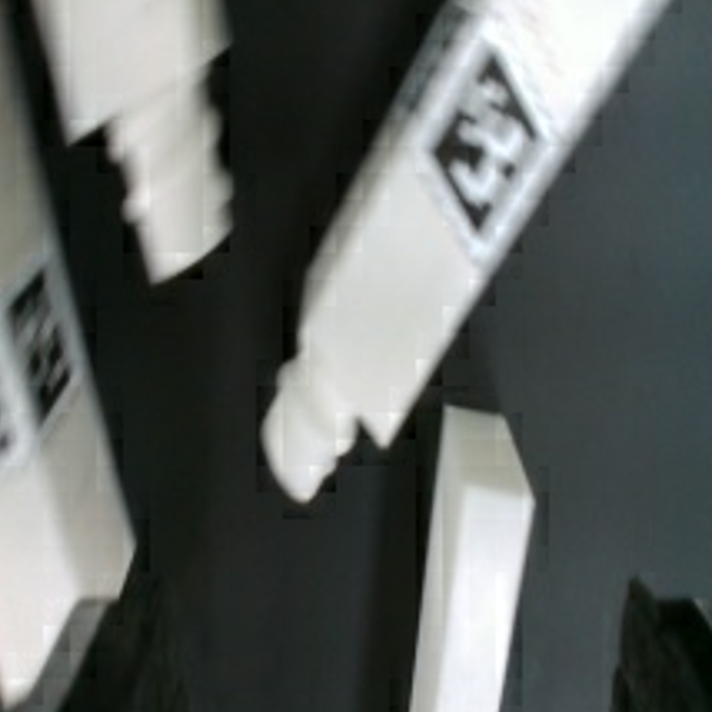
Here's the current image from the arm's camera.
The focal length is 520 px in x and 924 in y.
<question>Given point (311,181) and point (563,560), return the one farther from the camera.</question>
<answer>point (563,560)</answer>
<question>Estimate depth: point (384,600). Measure in centimetres. Digits only.</question>
<answer>19.4</answer>
<question>Point (48,407) — depth? Measure in centimetres. Digits only.</question>
<answer>15.2</answer>
<question>How far is point (341,494) from me, looking through this camera? Measure in centimetres. Digits only.</question>
<answer>18.4</answer>
